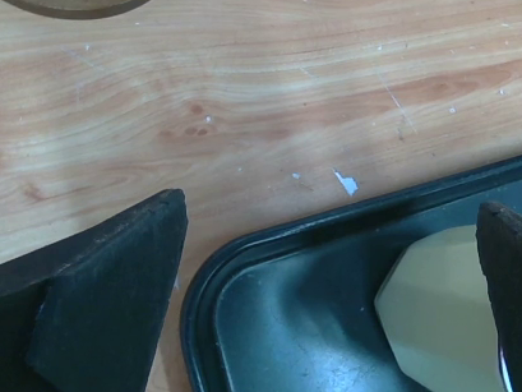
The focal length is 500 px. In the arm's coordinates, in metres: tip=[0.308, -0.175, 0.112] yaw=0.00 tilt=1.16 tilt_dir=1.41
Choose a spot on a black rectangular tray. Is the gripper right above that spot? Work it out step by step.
Black rectangular tray: at (249, 347)
Spot straight below the gripper: (272, 228)
Gap right in the picture: about -0.002 m
Gap up in the picture: about -0.052 m
Picture right, in the arm's axes = (cos(yaw), sin(yaw)) = (cos(0.00), sin(0.00)) = (1.000, 0.000)
Picture up, in the arm's axes = (-sin(yaw), cos(yaw)) = (0.000, 1.000)
Move = gap right * picture right + gap up * picture up = -0.002 * (1.000, 0.000) + (-0.052) * (0.000, 1.000) = (-0.002, -0.052) m
Target = tip + move = (0.308, -0.175) + (-0.002, -0.052) = (0.306, -0.227) m
Distance to move = sqrt((-0.002)^2 + (-0.052)^2) = 0.052 m
Lined up (within 0.02 m)? 0.052 >= 0.02, so no
